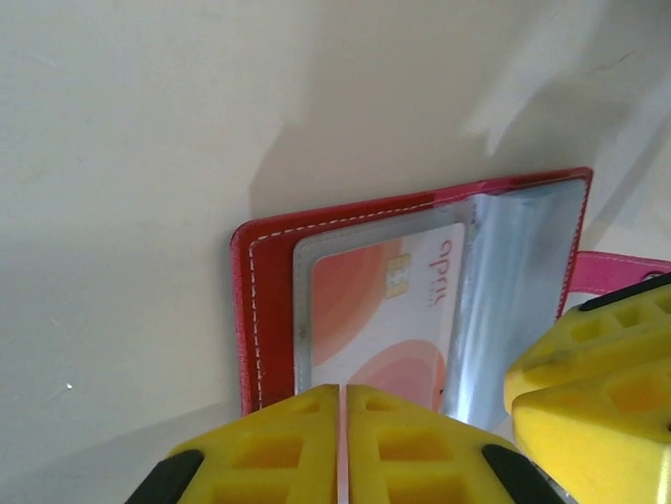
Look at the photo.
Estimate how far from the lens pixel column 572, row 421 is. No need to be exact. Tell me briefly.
The z-distance from the camera to pixel column 572, row 421 is 9 centimetres.
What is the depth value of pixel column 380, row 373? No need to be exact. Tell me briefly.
Seen from the camera, pixel column 380, row 373 lies at a depth of 12 centimetres.
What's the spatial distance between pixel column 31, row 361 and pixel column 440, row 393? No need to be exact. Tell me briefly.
Going straight from pixel column 31, row 361 to pixel column 440, row 393 covers 12 centimetres.
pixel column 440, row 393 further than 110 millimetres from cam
yes
